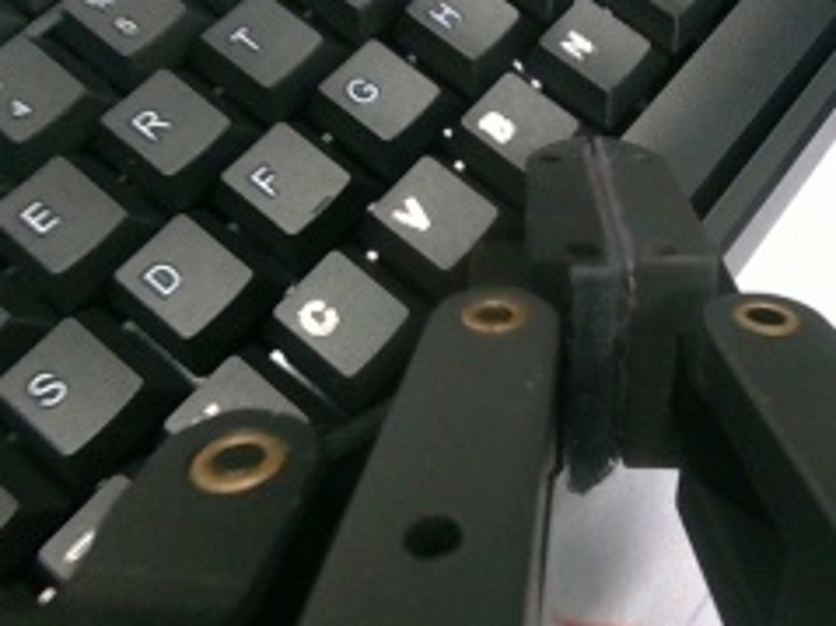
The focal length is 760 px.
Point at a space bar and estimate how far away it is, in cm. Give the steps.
Location: (708, 120)
Edge pixels: (700, 46), (776, 113)
Apparent size = √((776 - 700)² + (113 - 46)²) = 101 px
Physical size ≈ 1.6 cm
Distance = focal length × physical size / apparent size = 760 × 1.6 / 101 = 12.0 cm
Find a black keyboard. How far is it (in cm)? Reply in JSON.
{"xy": [183, 103], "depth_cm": 10.8}
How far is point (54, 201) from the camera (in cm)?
10.1
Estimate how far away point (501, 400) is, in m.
0.07
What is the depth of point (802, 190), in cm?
13.4
